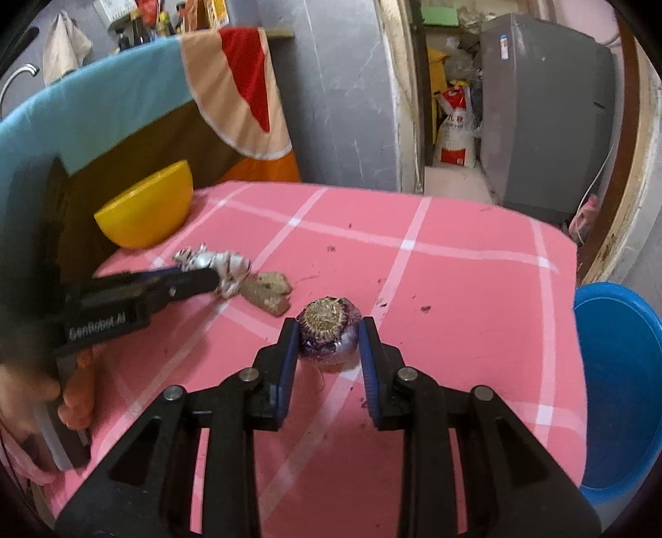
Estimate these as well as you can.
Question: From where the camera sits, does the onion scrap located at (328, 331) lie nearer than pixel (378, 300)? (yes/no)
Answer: Yes.

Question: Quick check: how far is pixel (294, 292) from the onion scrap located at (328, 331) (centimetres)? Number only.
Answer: 6.7

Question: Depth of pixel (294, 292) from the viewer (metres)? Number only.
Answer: 0.174

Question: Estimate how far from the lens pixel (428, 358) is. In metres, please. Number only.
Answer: 0.118

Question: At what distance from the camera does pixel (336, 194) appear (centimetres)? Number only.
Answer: 25.4

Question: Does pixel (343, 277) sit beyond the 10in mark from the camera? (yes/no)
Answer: No.

